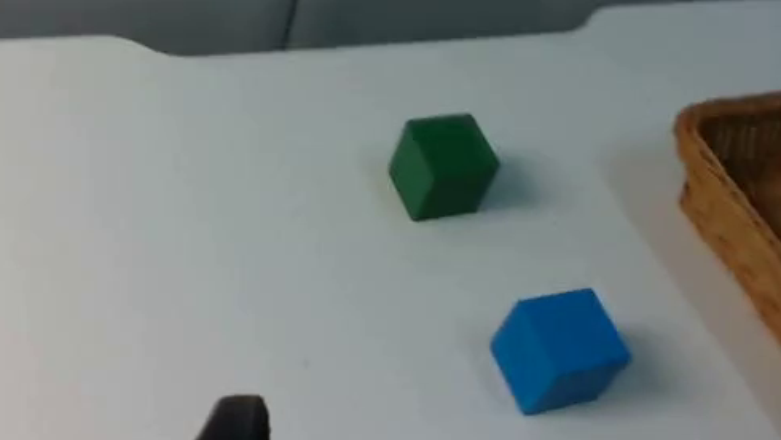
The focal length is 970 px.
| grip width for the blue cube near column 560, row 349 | 0.068 meters |
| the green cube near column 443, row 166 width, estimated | 0.073 meters |
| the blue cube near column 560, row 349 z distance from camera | 0.537 meters |
